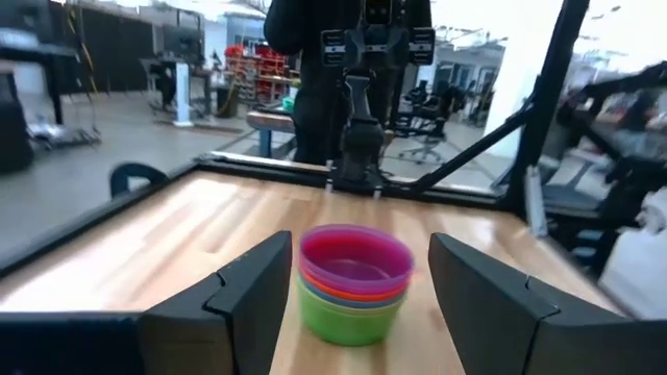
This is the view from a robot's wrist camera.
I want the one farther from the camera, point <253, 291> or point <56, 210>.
Of point <253, 291> and point <56, 210>, the one farther from the camera is point <56, 210>.

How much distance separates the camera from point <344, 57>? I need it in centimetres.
The range from the camera to point <344, 57> is 60 cm.

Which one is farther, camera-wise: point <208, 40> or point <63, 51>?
In terms of distance to the camera, between point <208, 40> and point <63, 51> the larger belongs to point <208, 40>.

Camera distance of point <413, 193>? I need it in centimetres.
The camera sees point <413, 193> at a depth of 76 cm.

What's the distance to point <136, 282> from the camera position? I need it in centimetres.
Point <136, 282> appears at a camera distance of 38 cm.

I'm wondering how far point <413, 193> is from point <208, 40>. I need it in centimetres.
Point <208, 40> and point <413, 193> are 527 cm apart.

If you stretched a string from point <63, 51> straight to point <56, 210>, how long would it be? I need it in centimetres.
The actual distance between point <63, 51> and point <56, 210> is close to 226 cm.

